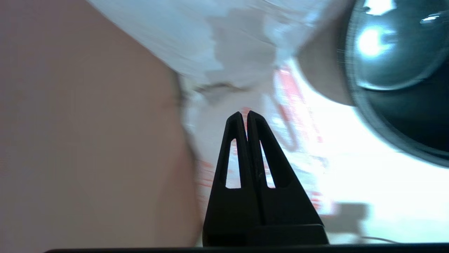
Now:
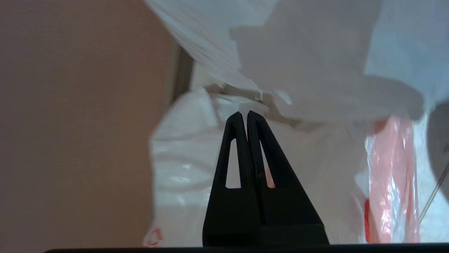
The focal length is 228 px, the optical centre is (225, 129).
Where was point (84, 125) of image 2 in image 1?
[159, 122]
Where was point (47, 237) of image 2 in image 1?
[164, 177]
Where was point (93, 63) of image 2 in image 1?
[153, 93]
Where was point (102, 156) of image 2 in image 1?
[169, 136]
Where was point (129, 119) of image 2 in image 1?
[171, 115]
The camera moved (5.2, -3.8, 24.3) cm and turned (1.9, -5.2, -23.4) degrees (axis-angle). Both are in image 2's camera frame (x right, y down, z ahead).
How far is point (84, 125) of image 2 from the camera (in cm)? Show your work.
Match in image 1: (159, 122)
Lens distortion: small
Without the rotation = (159, 122) rotated by (-1.9, 5.2, 23.4) degrees = (187, 108)
Parallax in x = 187 − 84 = 103 px
Pixels from centre = 187 − 225 = -38 px
Depth = (focal length × move right − pixels from centre × move ahead) ÷ parallax = (228 × 5.2 − (-38) × 24.3) ÷ 103 = (1185.6 − (-923.4)) ÷ 103 = 2109 ÷ 103 = 20.5 cm
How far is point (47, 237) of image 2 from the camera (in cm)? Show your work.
Match in image 1: (164, 177)
Lens distortion: small
Without the rotation = (164, 177) rotated by (-1.9, 5.2, 23.4) degrees = (170, 160)
Parallax in x = 170 − 47 = 123 px
Pixels from centre = 170 − 225 = -55 px
Depth = (focal length × move right − pixels from centre × move ahead) ÷ parallax = (228 × 5.2 − (-55) × 24.3) ÷ 123 = (1185.6 − (-1336.5)) ÷ 123 = 2522.1 ÷ 123 = 20.5 cm
